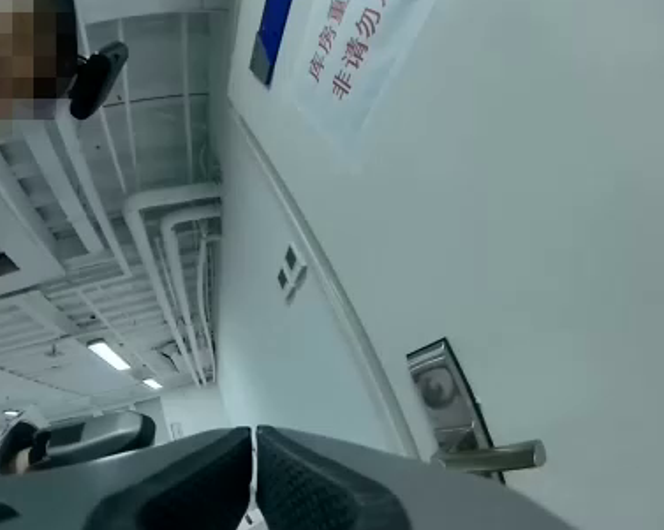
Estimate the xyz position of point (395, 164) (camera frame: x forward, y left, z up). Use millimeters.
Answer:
(340, -82, 125)

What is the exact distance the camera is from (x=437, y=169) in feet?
0.964

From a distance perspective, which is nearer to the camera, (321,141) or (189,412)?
(321,141)

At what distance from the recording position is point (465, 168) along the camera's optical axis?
26.7cm

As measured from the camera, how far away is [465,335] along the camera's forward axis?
12.15 inches

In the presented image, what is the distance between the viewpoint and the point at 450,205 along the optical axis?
294 mm

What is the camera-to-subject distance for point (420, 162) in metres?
0.309

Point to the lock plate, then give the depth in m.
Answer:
(444, 395), 0.331 m

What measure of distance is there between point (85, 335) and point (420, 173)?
318.8cm

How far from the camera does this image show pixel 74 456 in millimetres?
91

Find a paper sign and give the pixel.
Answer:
[347, 30]

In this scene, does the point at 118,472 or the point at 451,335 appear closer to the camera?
the point at 118,472

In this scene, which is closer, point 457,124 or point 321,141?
point 457,124

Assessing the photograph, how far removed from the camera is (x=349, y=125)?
0.386 meters

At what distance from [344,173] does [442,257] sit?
0.677 feet

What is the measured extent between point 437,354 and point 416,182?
21.2 centimetres

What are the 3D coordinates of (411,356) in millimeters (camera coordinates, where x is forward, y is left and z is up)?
(373, -116, -126)

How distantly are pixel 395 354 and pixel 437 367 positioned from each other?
0.081 metres

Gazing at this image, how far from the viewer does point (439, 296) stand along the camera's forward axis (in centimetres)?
33.0
